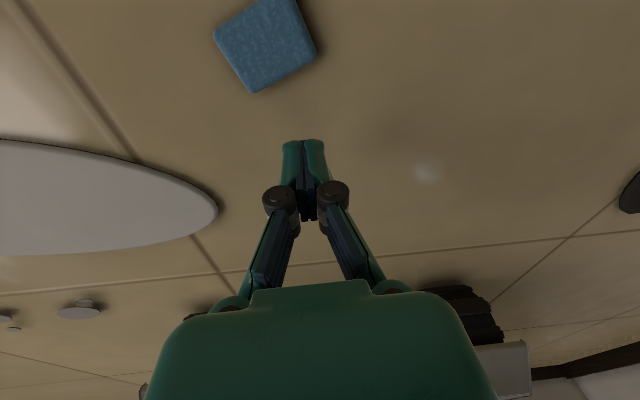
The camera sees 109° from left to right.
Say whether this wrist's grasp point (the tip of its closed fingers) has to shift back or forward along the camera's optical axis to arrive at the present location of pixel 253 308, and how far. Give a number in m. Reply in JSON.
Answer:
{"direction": "back", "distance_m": 0.077}

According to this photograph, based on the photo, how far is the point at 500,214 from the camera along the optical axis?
27.8 centimetres

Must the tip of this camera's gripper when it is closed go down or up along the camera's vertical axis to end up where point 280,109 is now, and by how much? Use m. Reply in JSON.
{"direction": "up", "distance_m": 0.048}

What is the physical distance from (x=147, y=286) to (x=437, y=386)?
396mm

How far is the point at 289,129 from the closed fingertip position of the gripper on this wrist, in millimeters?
58

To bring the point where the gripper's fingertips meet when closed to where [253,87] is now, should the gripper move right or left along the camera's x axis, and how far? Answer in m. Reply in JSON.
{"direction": "left", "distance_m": 0.034}

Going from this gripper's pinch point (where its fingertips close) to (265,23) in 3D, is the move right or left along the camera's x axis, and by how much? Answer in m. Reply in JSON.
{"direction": "left", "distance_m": 0.021}

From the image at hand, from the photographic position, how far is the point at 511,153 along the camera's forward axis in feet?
0.700

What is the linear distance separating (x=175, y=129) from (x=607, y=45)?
0.306 meters

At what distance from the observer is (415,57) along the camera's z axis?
0.492 feet

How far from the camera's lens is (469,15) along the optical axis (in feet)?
0.448

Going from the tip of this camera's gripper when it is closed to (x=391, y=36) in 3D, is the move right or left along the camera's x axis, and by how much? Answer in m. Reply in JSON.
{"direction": "right", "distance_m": 0.052}

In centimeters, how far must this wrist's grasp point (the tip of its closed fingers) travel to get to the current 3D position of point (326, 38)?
8.1

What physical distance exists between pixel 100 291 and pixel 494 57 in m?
0.509

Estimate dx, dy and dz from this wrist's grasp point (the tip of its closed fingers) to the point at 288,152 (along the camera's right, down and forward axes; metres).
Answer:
(-0.009, -0.008, -0.008)

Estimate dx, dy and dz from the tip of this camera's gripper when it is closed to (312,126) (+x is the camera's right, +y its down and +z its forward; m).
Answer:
(0.003, -0.039, 0.042)

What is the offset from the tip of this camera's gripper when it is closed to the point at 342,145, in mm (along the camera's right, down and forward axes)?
(27, -28, 56)

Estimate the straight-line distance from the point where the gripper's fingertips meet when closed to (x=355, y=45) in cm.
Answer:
8.4

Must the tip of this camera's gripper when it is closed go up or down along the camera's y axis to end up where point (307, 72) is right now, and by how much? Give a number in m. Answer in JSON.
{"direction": "up", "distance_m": 0.066}

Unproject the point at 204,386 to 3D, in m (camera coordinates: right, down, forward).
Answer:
(-0.022, 0.036, 0.044)
